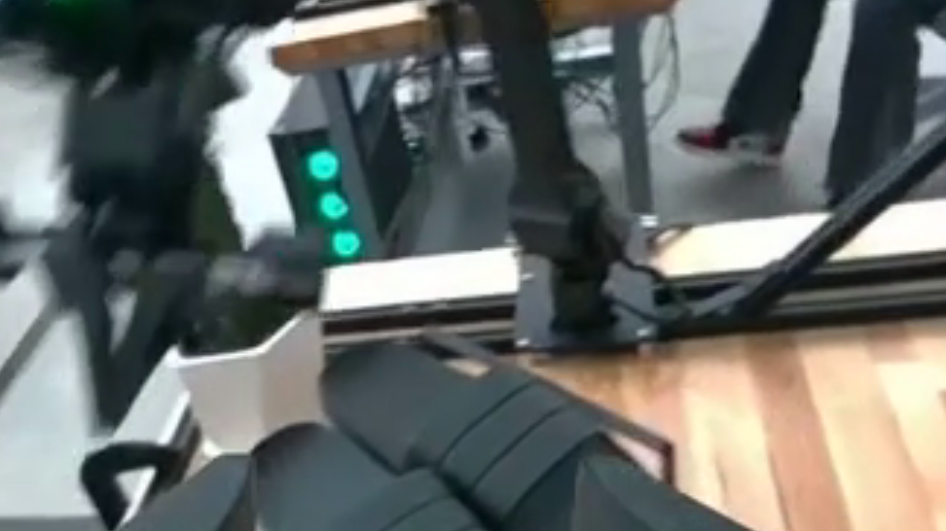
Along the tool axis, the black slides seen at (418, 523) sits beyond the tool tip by 33.0 centimeters.
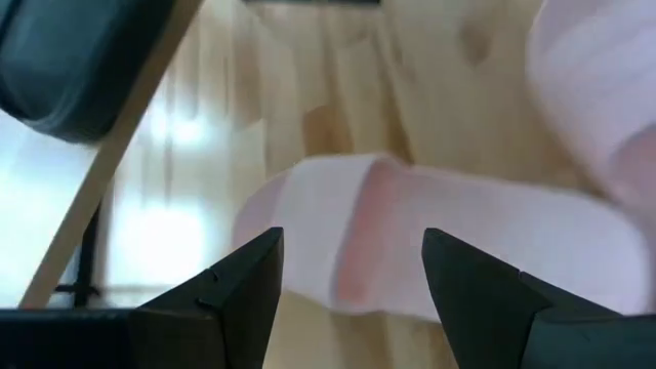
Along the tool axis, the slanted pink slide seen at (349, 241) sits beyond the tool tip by 13.0 centimeters.
